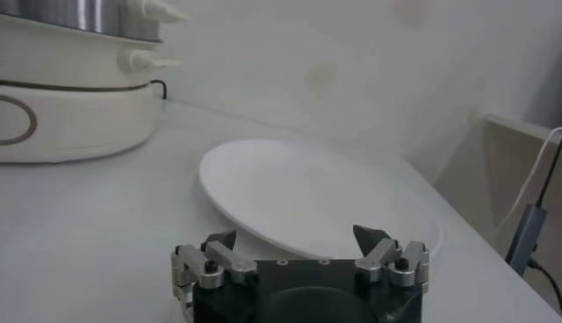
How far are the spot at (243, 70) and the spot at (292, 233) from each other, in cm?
49.0cm
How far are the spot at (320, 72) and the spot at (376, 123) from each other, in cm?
18.4cm
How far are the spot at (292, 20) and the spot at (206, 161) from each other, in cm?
43.4cm
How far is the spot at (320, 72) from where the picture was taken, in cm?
67.4cm
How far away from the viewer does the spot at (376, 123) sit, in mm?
705mm
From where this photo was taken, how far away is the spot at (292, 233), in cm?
30.4cm
